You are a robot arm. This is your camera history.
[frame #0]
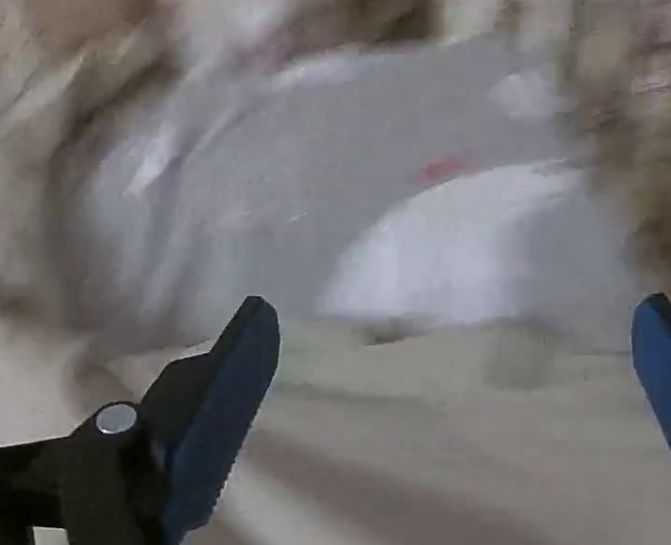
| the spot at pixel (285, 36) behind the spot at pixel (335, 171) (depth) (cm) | 11.9 |
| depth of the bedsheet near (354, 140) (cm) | 35.9 |
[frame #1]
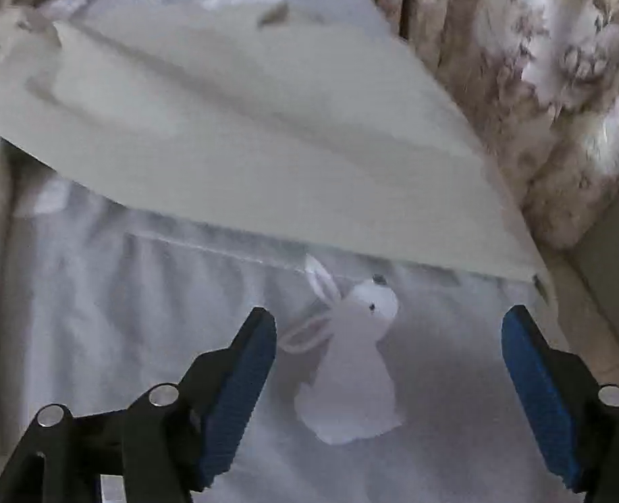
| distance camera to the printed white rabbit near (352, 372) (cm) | 12.7 |
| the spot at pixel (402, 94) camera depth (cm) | 19.3 |
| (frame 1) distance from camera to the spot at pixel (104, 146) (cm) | 18.9 |
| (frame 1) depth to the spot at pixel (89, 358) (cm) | 13.5 |
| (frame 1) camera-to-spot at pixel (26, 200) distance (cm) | 17.8 |
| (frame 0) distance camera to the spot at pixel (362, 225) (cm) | 31.3 |
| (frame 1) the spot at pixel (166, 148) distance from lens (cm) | 18.5 |
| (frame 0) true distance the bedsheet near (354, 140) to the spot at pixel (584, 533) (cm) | 26.3 |
